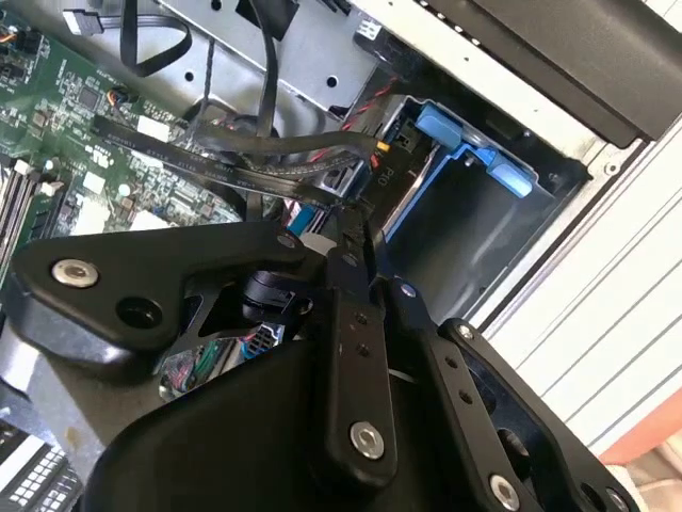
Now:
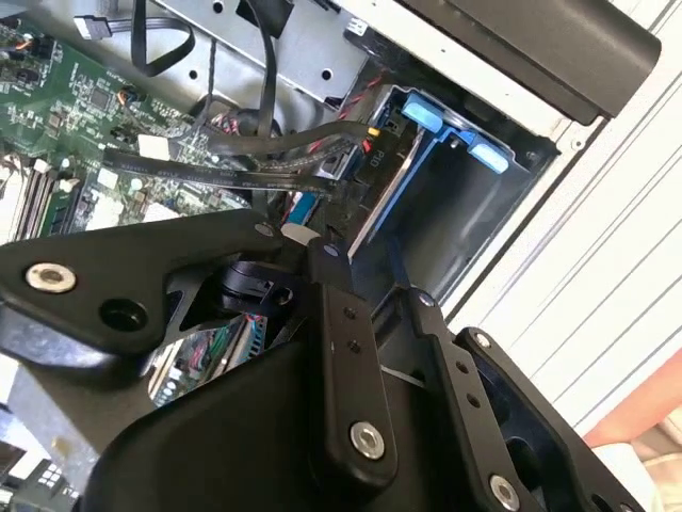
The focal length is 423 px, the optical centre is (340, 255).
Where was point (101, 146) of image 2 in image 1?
[88, 148]
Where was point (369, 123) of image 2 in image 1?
[377, 135]
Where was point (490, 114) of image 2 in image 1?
[514, 131]
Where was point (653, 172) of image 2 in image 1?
[669, 196]
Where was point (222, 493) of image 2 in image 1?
on the gripper
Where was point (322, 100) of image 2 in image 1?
[326, 109]
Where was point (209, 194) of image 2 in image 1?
[202, 203]
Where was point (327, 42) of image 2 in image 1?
[334, 46]
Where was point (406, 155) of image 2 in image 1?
[418, 173]
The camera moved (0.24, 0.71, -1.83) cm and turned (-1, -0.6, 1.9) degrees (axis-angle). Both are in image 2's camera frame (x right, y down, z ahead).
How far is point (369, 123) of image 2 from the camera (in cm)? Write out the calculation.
Same point in image 1: (377, 135)
Lens distortion: small
Corrected for the turn = (377, 135) rotated by (1, 0.6, -1.9) degrees = (378, 126)
Shift in x = 378 - 369 = 9 px, too small to triangulate
Estimated depth ≈ 17.2 cm
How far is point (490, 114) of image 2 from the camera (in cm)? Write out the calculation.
Same point in image 1: (514, 131)
Lens distortion: small
Corrected for the turn = (514, 131) rotated by (1, 0.6, -1.9) degrees = (516, 117)
Shift in x = 516 - 490 = 26 px
Pixels from centre = 516 - 340 = 176 px
Depth = (focal length * move right - pixels from centre * move ahead) / shift = (423 * 0.24 - 176 * (-1.83)) / 26 = (101.52 - (-322.08)) / 26 = 423.6 / 26 = 16.3 cm
